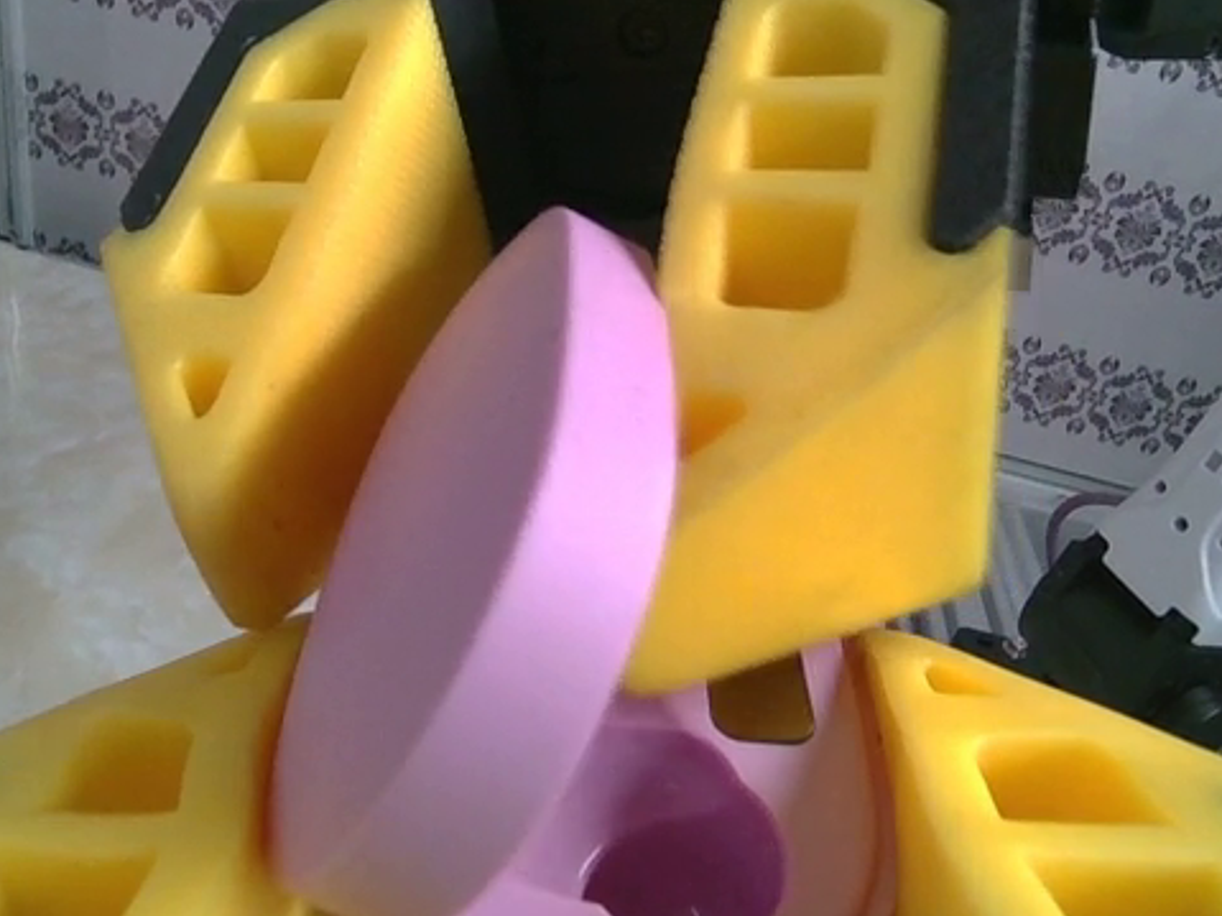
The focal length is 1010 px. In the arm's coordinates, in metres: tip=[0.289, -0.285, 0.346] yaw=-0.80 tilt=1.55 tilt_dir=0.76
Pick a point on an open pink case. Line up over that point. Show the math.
Open pink case: at (690, 863)
Where the gripper would land: (601, 685)
Offset right in the picture ≈ 0.007 m
Offset up in the picture ≈ -0.017 m
Picture right, in the arm's axes = (cos(yaw), sin(yaw)) = (cos(-0.80), sin(-0.80)) = (0.697, -0.717)
Picture up, in the arm's axes = (-sin(yaw), cos(yaw)) = (0.717, 0.697)
Move = offset right × picture right + offset up × picture up = 0.007 × (0.697, -0.717) + (-0.017) × (0.717, 0.697) = (-0.007, -0.017) m
Target = tip + move = (0.289, -0.285) + (-0.007, -0.017) = (0.282, -0.302) m
Length of the move = √((-0.007)² + (-0.017)²) = 0.018 m
Lined up before the move (within 0.02 m)? 0.018 < 0.02, so yes
